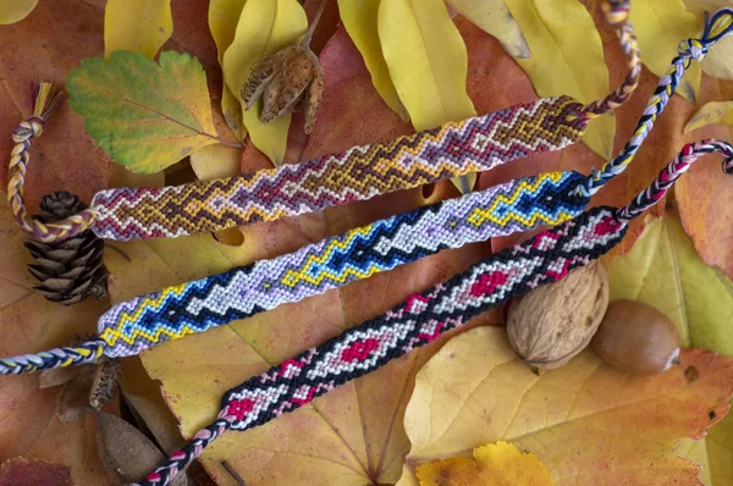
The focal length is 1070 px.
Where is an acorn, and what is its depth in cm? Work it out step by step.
Location: (637, 338)
Opposite edges: (600, 326), (678, 353)
Size in pixels = √((678 - 600)² + (353 - 326)²) = 83 px
Real size ≈ 2.8 cm
Distance from the camera = focal length · real size / size in pixels = 1070 · 2.8 / 83 = 36.1 cm
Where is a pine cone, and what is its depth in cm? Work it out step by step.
Location: (67, 257)
Opposite edges: (55, 192), (77, 302)
Size in pixels = √((77 - 55)² + (302 - 192)²) = 112 px
Real size ≈ 3.6 cm
Distance from the camera = focal length · real size / size in pixels = 1070 · 3.6 / 112 = 34.4 cm
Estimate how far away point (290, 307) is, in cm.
35.5
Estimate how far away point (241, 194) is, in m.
0.347
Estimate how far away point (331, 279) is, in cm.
35.2
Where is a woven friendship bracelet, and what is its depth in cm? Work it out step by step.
Location: (341, 260)
Opposite edges: (99, 333), (583, 180)
Size in pixels = √((583 - 99)² + (333 - 180)²) = 508 px
Real size ≈ 16.7 cm
Distance from the camera = focal length · real size / size in pixels = 1070 · 16.7 / 508 = 35.2 cm
